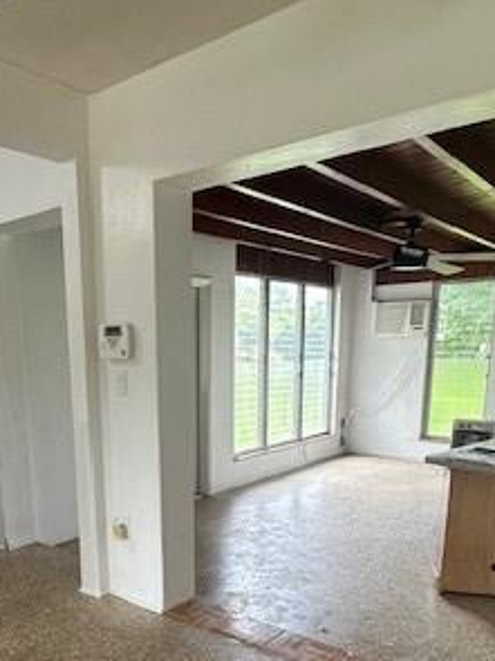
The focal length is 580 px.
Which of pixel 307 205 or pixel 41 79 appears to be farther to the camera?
pixel 307 205

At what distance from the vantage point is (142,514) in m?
2.88

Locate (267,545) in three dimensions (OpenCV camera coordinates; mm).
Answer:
(150, 1573, 4002)

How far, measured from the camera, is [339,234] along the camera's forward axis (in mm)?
5743

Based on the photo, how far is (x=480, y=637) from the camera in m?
2.73

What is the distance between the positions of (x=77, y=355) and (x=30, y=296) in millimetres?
1116

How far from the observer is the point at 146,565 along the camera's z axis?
2.88 m

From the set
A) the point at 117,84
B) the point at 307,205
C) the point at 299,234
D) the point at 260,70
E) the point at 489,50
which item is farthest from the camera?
the point at 299,234

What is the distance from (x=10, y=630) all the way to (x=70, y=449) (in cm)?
170

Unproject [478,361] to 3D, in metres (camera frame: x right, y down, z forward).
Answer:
(2.50, 0.45, 6.82)

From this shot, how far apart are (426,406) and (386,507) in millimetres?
2253

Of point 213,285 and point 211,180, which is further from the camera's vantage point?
point 213,285

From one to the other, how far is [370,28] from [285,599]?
2585 mm

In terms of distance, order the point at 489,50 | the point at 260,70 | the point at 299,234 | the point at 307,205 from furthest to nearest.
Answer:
the point at 299,234 > the point at 307,205 > the point at 260,70 > the point at 489,50

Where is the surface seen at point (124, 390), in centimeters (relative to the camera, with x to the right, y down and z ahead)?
(-64, 33, 295)

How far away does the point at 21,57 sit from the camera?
2.68 meters

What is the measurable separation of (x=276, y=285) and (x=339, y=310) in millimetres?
1207

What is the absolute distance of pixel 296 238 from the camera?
18.3 feet

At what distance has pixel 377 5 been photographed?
226 centimetres

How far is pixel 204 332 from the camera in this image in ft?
18.2

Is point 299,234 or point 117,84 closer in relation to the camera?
point 117,84

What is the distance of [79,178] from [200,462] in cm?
314

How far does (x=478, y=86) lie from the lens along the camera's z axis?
6.67ft
